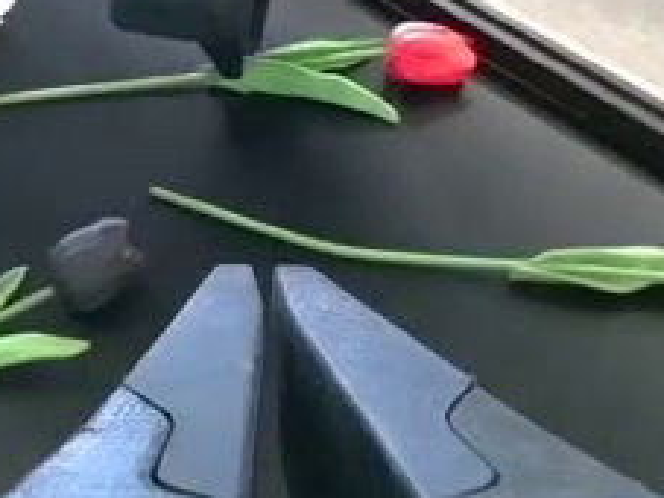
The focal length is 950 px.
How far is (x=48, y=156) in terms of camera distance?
0.494 m

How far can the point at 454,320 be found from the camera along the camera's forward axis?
444mm

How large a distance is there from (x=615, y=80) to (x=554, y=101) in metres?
0.031

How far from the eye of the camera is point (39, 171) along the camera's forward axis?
1.600 ft

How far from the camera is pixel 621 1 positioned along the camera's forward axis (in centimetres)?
174.8

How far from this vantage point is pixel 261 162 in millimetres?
493

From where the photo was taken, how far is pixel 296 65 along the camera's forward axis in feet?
1.676

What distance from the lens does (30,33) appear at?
54.6 centimetres

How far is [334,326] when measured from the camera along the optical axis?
90 mm

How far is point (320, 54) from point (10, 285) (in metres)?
0.211

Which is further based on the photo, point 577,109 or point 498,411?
point 577,109

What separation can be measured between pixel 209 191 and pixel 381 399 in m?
0.414

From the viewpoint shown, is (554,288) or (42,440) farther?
(554,288)

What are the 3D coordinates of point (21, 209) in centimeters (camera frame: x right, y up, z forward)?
(-16.0, 2.0, 47.4)

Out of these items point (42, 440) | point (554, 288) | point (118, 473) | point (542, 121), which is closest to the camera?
point (118, 473)

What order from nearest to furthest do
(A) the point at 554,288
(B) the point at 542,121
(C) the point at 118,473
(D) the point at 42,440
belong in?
(C) the point at 118,473
(D) the point at 42,440
(A) the point at 554,288
(B) the point at 542,121

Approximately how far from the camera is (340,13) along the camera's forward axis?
55.7cm

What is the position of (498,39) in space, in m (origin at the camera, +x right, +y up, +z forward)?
(0.089, 0.114, 0.525)

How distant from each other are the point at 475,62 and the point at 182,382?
1.574 ft

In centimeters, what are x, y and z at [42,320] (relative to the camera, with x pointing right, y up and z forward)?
(-13.6, -3.4, 43.6)

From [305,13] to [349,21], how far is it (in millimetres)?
27

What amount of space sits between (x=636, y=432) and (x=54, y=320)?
255mm
